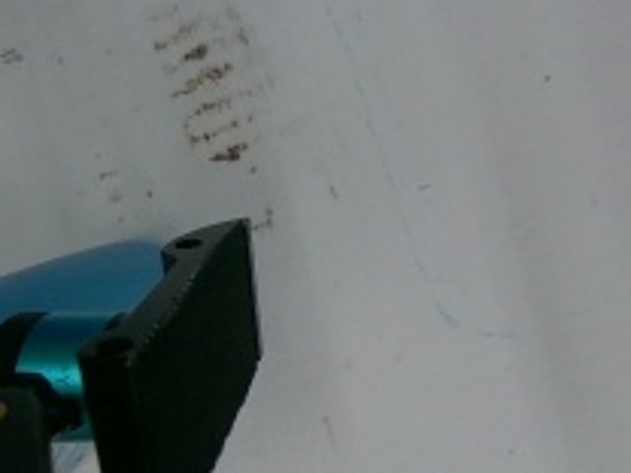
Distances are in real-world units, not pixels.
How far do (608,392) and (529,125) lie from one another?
124 millimetres

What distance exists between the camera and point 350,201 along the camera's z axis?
0.290 m

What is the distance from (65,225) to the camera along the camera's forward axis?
1.015 ft

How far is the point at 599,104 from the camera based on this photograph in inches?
10.62

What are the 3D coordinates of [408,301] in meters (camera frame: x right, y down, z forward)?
(0.042, 0.029, 0.290)

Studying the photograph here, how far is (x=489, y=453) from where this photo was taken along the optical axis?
291 mm

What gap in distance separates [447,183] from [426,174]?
1.0 cm

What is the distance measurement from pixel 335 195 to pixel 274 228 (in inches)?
1.20

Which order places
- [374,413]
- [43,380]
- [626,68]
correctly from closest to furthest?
[43,380] < [626,68] < [374,413]

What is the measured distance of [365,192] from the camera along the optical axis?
0.288 m

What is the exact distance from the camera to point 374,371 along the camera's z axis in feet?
0.968

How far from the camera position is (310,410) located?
0.987ft

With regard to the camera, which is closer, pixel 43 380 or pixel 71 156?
pixel 43 380

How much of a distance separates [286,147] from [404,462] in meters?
0.150

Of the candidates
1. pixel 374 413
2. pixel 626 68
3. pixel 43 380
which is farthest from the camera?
pixel 374 413

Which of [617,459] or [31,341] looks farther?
[617,459]

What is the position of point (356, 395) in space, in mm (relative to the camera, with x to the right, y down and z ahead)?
(19, 71, 297)

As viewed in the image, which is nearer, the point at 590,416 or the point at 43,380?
the point at 43,380

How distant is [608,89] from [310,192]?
137 millimetres

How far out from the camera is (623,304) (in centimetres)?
27.6

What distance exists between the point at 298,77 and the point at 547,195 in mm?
120

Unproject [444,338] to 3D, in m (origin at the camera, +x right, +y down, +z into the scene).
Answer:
(0.058, 0.045, 0.289)

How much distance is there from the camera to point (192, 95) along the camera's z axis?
0.296m
